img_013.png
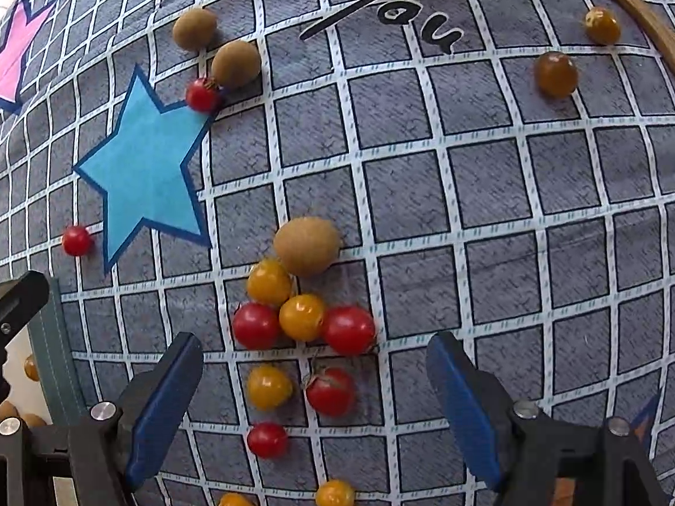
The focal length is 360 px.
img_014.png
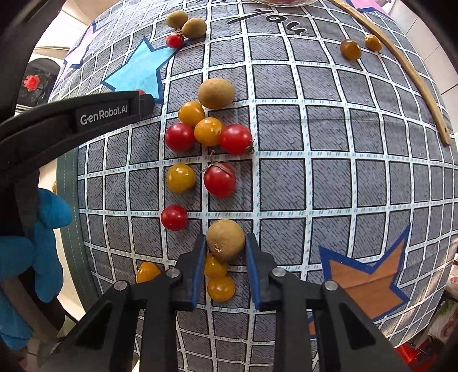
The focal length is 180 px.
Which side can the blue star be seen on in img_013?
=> left
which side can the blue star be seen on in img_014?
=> left
